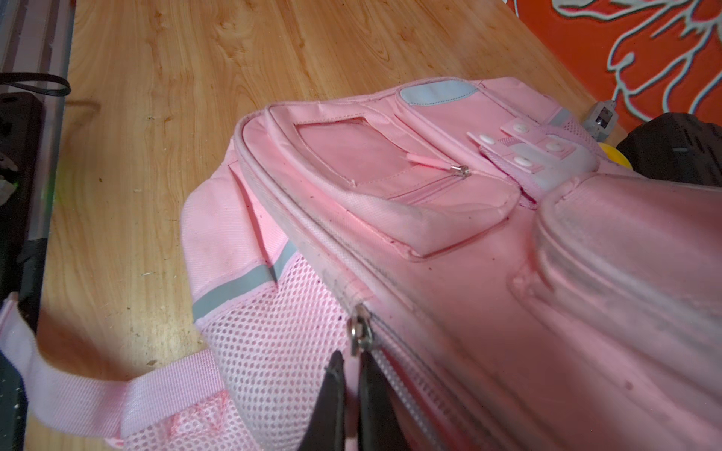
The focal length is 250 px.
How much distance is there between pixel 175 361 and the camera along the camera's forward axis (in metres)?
0.17

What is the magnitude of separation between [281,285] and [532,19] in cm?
67.3

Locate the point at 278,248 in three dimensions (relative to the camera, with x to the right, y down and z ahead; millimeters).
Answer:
(-41, 16, 140)

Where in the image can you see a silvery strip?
(234, 290)

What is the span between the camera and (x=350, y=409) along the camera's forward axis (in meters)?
0.08

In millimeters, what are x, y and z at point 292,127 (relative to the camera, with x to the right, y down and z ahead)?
(-42, -60, 179)

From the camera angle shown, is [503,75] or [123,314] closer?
[123,314]

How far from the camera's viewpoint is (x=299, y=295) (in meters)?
0.12

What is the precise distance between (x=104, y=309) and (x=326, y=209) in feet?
0.62

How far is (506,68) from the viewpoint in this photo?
1.363 ft

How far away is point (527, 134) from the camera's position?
0.21m

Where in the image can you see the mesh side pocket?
(273,351)

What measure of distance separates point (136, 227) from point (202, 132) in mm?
108

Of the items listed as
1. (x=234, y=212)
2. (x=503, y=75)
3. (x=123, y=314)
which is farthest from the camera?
(x=503, y=75)

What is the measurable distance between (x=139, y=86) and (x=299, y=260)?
0.976ft

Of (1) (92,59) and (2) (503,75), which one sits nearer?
(1) (92,59)

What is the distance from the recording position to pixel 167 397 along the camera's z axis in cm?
15.8

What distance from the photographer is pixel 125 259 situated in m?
0.20

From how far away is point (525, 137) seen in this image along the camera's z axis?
8.26 inches
